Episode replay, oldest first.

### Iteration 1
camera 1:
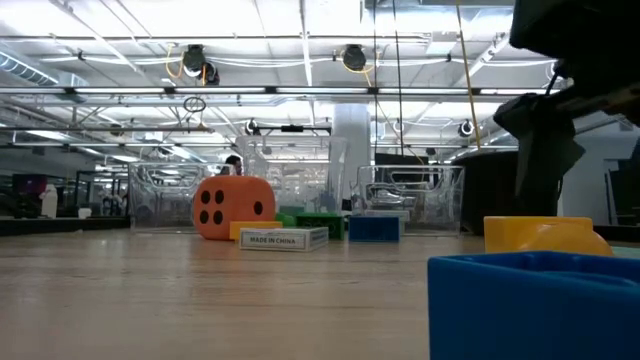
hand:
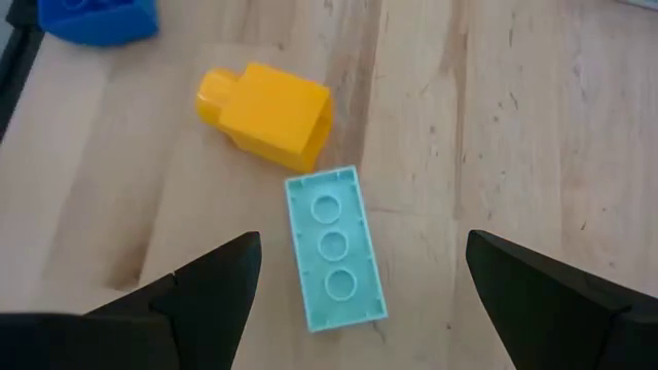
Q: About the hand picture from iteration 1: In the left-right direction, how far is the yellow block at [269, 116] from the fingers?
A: Left by 35 millimeters.

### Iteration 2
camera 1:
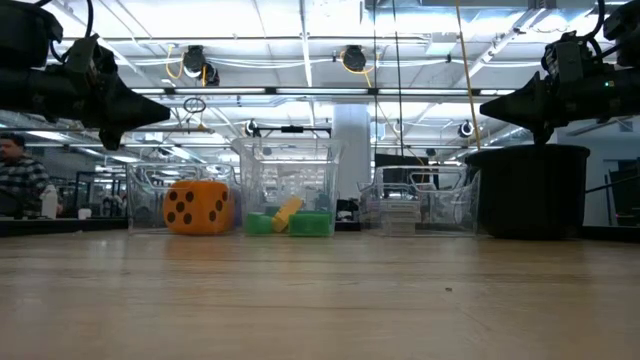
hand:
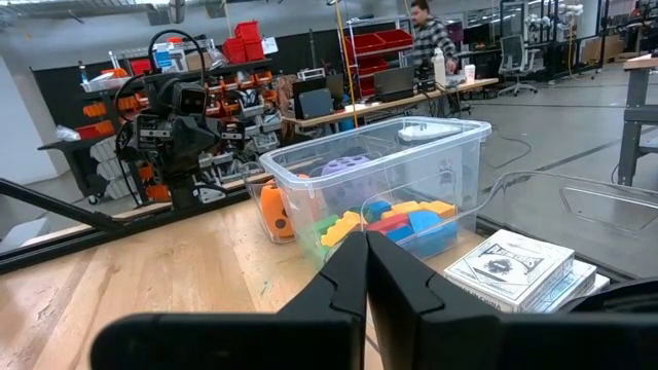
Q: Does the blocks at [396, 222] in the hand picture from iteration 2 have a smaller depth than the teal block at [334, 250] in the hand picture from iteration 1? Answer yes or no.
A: No.
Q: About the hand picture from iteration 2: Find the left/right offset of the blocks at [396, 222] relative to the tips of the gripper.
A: Right by 63 millimeters.
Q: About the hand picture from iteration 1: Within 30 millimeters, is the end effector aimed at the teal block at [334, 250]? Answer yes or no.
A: Yes.
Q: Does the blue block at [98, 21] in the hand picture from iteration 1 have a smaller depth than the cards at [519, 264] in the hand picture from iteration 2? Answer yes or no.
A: Yes.
